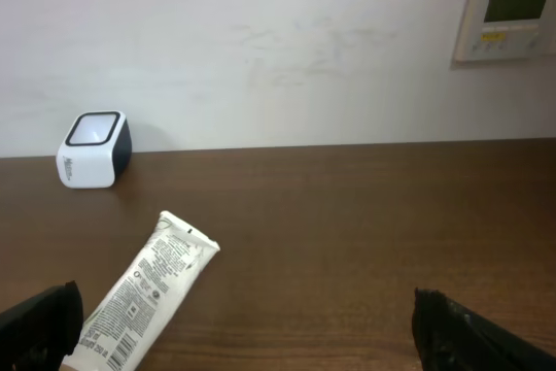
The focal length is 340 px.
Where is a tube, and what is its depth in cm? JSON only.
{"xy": [129, 319], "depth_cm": 25.5}
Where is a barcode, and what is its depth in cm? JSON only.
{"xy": [124, 349], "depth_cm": 24.1}
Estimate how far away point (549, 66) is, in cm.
54.8
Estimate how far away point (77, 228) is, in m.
0.436
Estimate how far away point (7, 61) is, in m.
0.575
